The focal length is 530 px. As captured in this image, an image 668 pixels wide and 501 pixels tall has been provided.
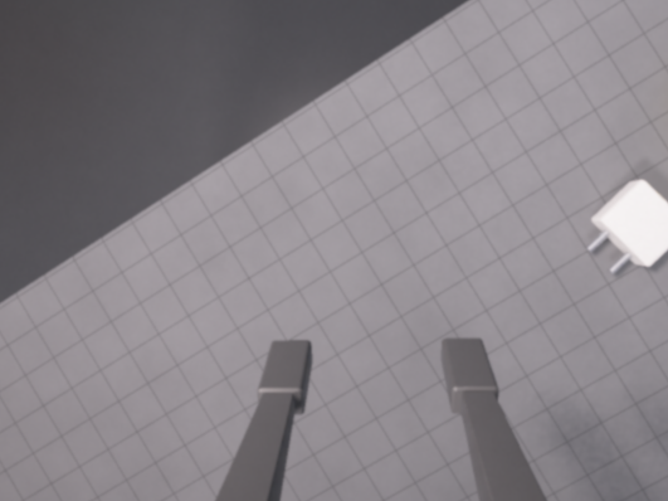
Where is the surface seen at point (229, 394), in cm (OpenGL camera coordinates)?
(-7.1, -9.8, -36.9)

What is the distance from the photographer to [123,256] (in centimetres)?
37.4

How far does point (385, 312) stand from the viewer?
1.156 feet

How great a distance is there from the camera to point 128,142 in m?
1.099

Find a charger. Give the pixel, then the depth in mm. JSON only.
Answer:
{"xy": [638, 224], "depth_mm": 310}

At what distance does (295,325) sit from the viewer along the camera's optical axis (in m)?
0.361

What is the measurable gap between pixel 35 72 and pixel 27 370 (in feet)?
3.105

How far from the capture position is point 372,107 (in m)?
0.347

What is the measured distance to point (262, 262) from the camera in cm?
36.1

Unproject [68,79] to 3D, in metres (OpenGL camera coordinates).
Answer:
(-0.543, 0.350, -1.109)

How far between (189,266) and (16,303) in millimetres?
128

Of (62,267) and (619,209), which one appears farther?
(62,267)

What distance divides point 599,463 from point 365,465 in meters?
0.151

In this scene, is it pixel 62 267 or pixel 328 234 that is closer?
pixel 328 234

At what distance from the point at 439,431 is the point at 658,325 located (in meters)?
0.155

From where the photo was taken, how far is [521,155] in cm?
33.6

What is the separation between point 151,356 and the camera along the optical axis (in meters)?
0.375
